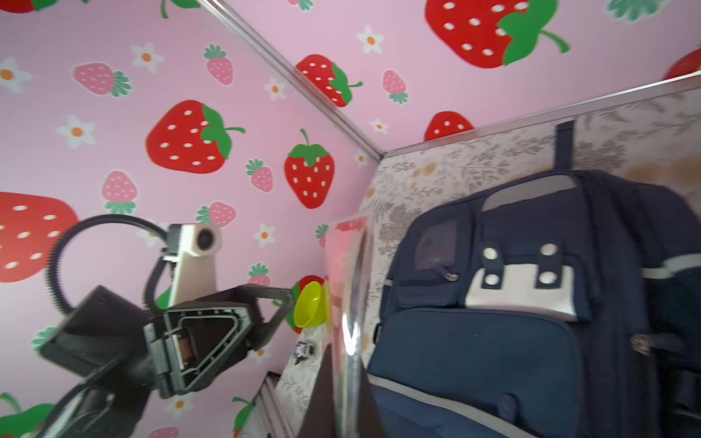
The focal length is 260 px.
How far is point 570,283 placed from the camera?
0.27 meters

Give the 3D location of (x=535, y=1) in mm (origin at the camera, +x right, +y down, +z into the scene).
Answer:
(262, -289, 370)

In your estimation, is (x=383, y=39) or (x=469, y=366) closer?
(x=469, y=366)

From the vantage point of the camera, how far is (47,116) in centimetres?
51.1

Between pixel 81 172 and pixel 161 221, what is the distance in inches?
6.88

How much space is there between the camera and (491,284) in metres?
0.34

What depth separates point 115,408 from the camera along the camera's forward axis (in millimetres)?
267

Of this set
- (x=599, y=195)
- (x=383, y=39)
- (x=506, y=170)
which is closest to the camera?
(x=599, y=195)

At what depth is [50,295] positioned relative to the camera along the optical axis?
0.53 meters

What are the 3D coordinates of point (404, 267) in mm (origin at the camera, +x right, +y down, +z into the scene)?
(95, 79, 475)

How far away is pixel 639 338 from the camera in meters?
0.22

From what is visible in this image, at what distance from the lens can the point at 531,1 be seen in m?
0.37

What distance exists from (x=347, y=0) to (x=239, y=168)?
0.45 m

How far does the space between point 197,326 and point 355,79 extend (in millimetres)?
634

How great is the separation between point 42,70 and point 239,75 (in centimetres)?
38.1

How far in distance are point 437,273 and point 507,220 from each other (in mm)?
121

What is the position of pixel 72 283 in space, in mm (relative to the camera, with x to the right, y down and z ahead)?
(-589, 128, 548)

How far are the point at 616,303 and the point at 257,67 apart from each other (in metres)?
0.83

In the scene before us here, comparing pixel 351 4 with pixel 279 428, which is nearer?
pixel 351 4

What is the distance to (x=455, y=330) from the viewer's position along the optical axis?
1.054 ft

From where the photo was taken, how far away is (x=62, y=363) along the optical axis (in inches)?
9.96

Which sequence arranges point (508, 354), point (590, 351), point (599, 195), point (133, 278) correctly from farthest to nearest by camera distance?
point (133, 278) > point (599, 195) > point (508, 354) > point (590, 351)

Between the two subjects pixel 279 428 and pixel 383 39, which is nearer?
pixel 383 39
